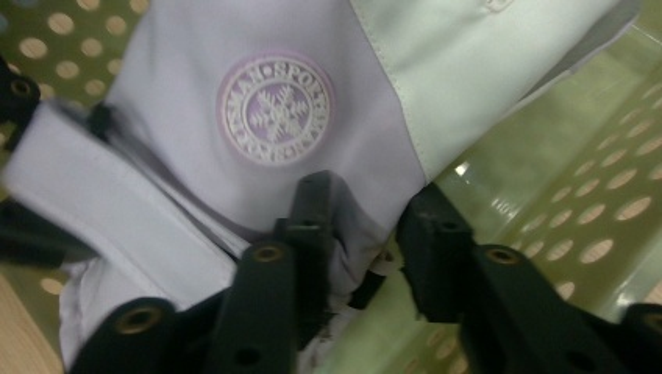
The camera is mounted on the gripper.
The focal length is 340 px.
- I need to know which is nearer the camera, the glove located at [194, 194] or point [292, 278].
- The nearer one is point [292, 278].
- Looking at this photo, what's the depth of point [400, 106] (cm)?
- 8.9 centimeters, roughly.
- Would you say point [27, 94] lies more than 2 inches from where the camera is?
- yes
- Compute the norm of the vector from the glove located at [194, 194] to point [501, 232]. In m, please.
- About 0.130 meters, straight-line.
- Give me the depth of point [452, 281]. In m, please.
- Around 0.074 meters.
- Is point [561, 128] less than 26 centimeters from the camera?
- yes
